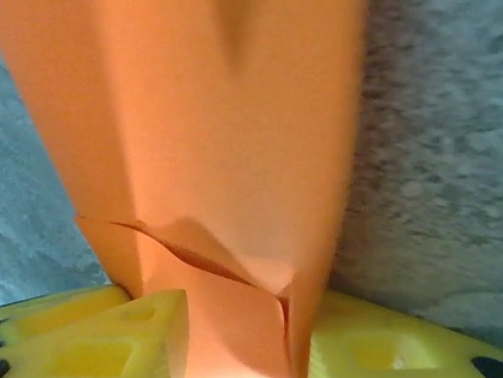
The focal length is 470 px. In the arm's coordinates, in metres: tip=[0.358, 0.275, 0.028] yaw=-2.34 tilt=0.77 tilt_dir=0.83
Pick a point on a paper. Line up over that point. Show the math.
Paper: pixel (199, 47)
Where the gripper would land: (258, 294)
Gap right in the image ≈ -0.013 m
Gap up in the image ≈ 0.050 m
Image right, in the arm's axes = (cos(yaw), sin(yaw)) = (cos(-2.34), sin(-2.34)) = (-0.696, -0.718)
Image up, in the arm's axes = (-sin(yaw), cos(yaw)) = (0.718, -0.696)
Move = gap right × image right + gap up × image up = -0.013 × (-0.696, -0.718) + 0.050 × (0.718, -0.696) = (0.045, -0.025) m
Target = tip + move = (0.358, 0.275) + (0.045, -0.025) = (0.403, 0.250) m
Distance to move = √(0.045² + (-0.025)²) = 0.051 m
Lined up already (within 0.02 m)? 0.051 ≥ 0.02, so no
